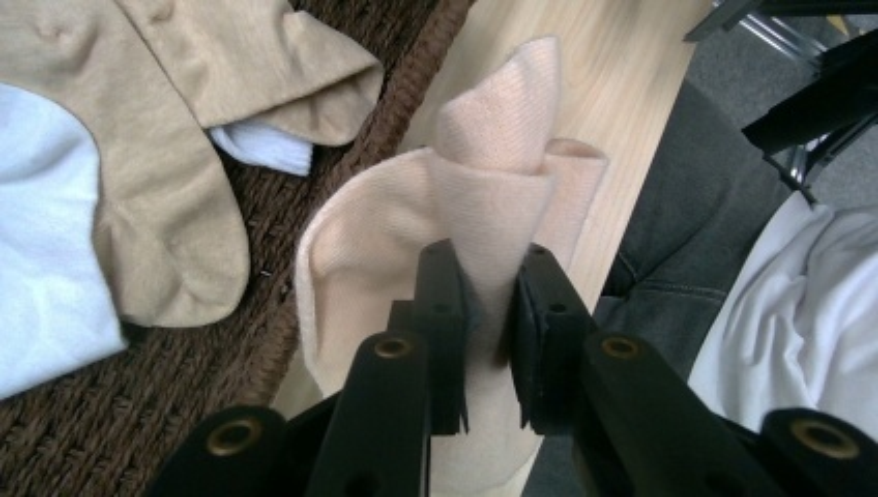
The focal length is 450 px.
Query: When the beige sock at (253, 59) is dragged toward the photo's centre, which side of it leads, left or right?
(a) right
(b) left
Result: a
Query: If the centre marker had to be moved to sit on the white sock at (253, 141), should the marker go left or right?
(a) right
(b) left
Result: b
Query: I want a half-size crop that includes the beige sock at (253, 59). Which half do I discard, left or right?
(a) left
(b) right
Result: b
